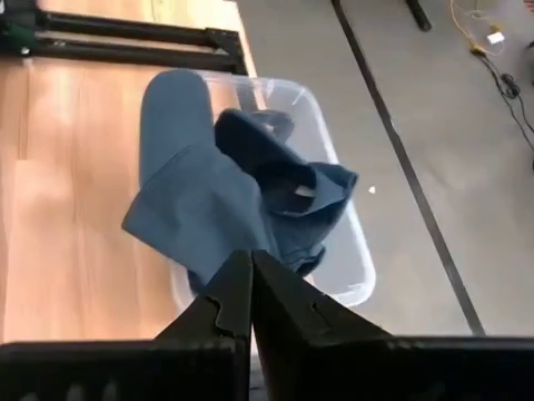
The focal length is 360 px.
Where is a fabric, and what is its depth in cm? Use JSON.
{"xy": [231, 196], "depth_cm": 28.8}
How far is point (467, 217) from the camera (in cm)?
185.1
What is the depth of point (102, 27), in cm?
55.0
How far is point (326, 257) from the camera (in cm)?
35.9
